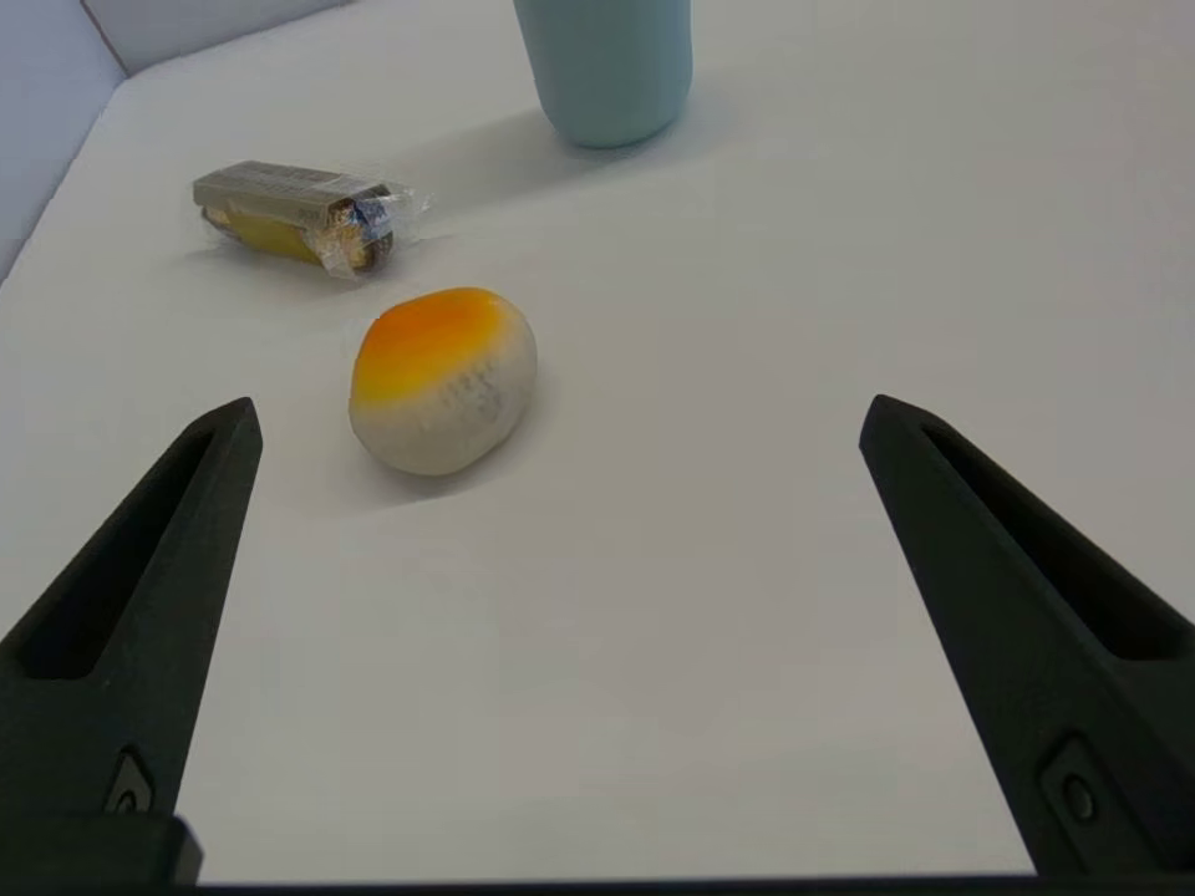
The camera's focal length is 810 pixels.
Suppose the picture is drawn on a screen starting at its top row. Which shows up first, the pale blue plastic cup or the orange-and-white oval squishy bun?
the pale blue plastic cup

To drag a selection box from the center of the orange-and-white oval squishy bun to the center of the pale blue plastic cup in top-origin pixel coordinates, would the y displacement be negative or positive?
negative

